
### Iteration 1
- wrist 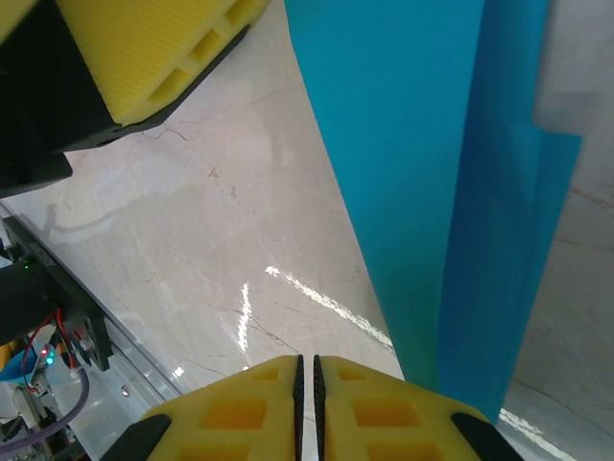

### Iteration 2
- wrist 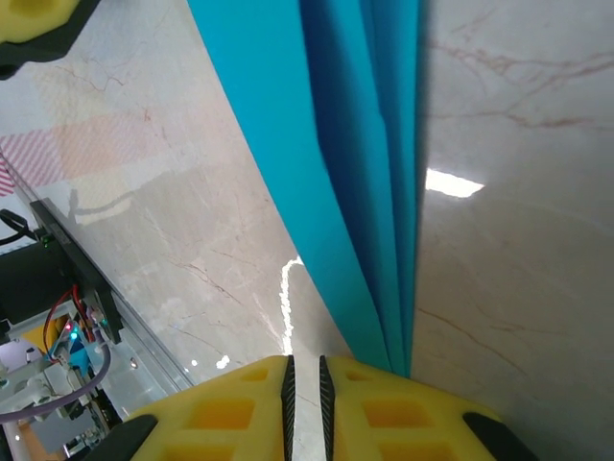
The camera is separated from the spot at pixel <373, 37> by 2.0 inches.
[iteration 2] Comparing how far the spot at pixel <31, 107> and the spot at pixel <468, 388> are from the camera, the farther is the spot at pixel <31, 107>.
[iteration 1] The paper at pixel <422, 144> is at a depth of 2.8 inches.
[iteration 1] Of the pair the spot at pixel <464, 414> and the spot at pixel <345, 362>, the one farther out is the spot at pixel <345, 362>.
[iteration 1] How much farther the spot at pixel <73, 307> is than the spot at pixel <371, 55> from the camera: 9.1 inches.
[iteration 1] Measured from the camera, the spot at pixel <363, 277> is 3.8 inches away.
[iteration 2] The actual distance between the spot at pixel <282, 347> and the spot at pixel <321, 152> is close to 2.7 inches.
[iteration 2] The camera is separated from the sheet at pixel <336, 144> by 2.5 inches.
